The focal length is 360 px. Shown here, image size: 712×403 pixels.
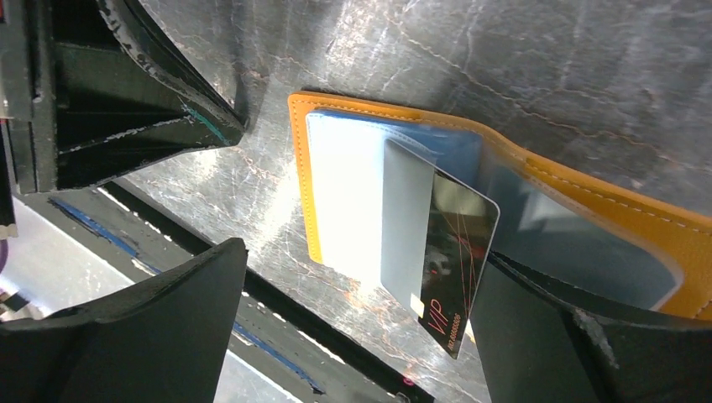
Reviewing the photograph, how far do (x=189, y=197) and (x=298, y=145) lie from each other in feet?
0.37

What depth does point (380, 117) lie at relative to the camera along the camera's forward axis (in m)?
0.14

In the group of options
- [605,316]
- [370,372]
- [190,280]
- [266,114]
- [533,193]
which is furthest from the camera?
[370,372]

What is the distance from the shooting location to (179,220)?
10.89 inches

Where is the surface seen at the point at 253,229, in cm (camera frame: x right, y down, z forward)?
(-6.4, 1.7, 23.0)

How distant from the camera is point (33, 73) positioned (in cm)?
8.7

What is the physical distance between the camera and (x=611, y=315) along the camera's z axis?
7.1 centimetres

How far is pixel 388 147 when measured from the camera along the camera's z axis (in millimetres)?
139

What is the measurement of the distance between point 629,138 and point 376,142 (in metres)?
0.08

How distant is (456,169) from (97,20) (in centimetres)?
11.6

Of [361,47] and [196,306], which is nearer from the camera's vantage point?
[196,306]

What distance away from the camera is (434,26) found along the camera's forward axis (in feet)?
0.39

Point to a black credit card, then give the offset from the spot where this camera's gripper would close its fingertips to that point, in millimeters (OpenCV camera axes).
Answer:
(458,253), offset (37, 0, -24)

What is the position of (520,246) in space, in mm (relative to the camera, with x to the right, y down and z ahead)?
(59, 15, 129)

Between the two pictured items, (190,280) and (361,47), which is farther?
(361,47)

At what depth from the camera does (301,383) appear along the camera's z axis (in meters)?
0.33

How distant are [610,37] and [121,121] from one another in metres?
0.16

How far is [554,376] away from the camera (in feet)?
0.26

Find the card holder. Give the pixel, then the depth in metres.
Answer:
[302,167], 0.177 metres
